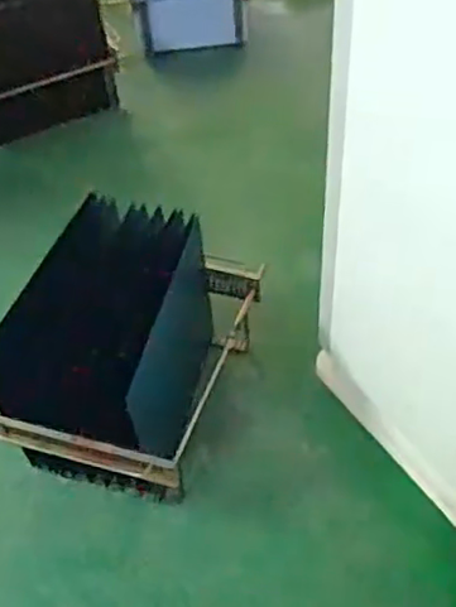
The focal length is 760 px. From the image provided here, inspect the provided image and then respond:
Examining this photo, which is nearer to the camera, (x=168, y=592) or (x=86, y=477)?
(x=168, y=592)

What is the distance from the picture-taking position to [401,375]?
1.628m

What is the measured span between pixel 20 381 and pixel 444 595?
994mm

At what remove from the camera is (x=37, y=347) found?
1.567 metres

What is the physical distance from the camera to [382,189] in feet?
4.494

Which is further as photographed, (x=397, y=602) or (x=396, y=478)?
(x=396, y=478)

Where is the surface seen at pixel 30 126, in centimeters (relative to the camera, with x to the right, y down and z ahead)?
(-68.4, -60.9, 280.0)

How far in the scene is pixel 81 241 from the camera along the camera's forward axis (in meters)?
1.669

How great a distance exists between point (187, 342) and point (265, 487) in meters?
0.379

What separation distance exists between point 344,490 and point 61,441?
0.632 m

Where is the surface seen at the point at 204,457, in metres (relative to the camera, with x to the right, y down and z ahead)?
(-0.055, 0.376, 1.802)

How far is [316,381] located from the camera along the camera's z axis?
1.901m

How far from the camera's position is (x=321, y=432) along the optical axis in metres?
1.795

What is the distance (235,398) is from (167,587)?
51.6 centimetres

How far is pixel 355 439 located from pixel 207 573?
1.538 ft

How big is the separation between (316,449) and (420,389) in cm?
31.9

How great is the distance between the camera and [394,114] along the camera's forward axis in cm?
126.7

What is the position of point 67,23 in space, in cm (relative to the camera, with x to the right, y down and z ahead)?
(-53.2, -93.4, 271.4)

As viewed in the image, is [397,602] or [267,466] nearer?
[397,602]

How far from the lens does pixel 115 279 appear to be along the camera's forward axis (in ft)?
5.262

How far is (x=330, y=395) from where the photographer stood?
186.3 centimetres
